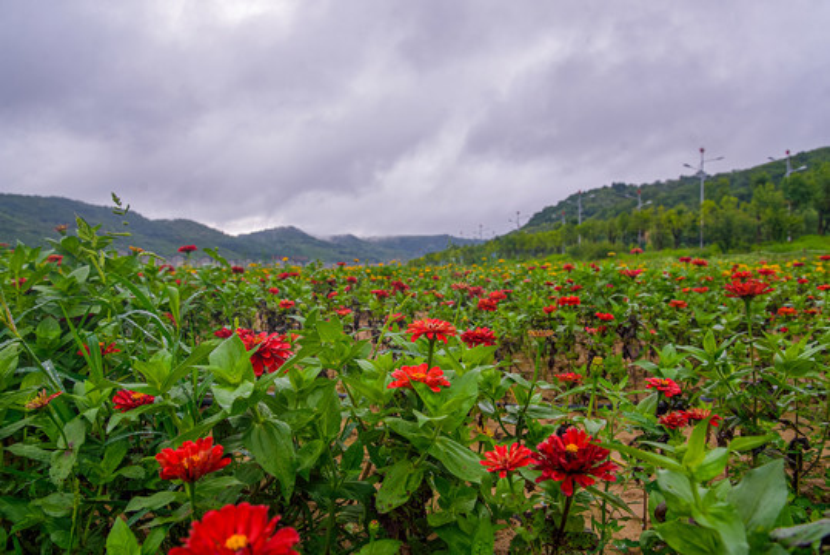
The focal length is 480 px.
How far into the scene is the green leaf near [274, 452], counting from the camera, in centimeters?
~42.5 cm
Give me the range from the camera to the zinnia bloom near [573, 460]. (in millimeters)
~443 mm
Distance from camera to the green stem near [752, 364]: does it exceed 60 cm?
Yes
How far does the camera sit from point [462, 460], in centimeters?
~43.9 cm
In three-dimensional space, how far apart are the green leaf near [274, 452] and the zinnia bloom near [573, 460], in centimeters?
~27.2 cm
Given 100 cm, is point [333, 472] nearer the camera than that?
Yes
